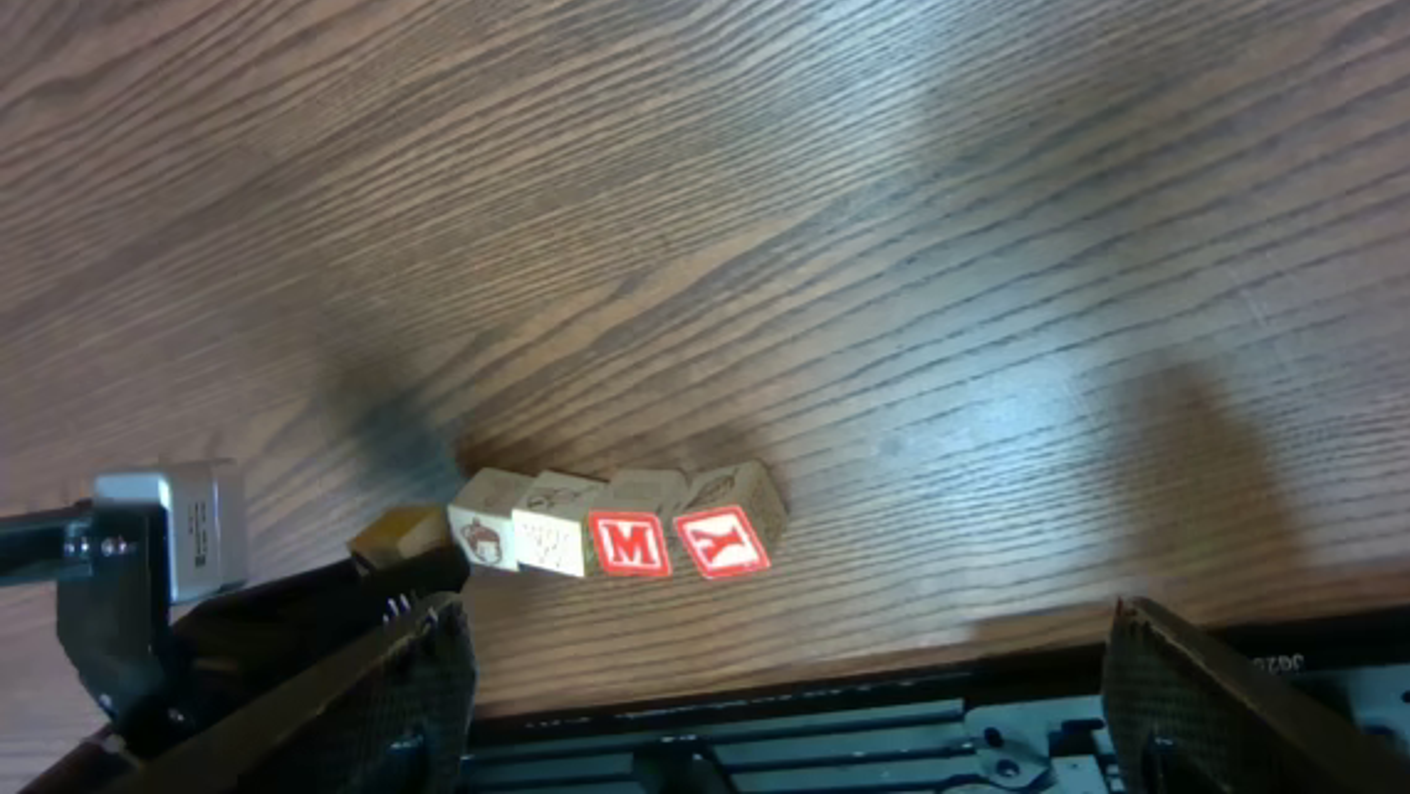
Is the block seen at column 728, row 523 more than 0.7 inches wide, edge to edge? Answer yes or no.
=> yes
